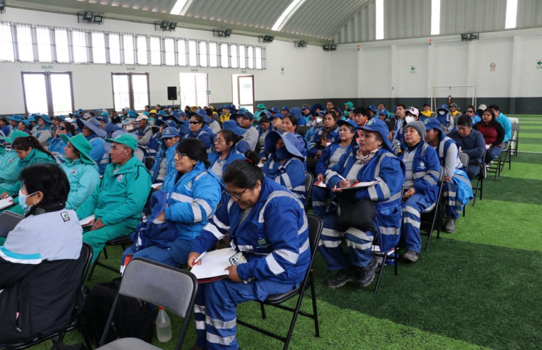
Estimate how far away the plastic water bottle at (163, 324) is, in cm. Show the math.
Opposite edges: (161, 306), (164, 342)
Real size ≈ 27.8 cm
Size in pixels = √((164 - 161)² + (342 - 306)²) = 36 px
Focal length ≈ 420 px
Distance from the camera = focal length · real size / size in pixels = 420 · 27.8 / 36 = 324.3 cm
